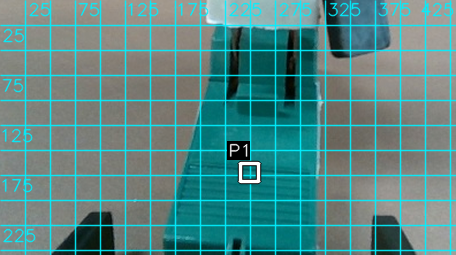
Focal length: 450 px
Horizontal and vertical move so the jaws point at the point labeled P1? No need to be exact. 0 cm right / 3 cm up
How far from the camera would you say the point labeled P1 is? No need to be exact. Approx. 14 cm
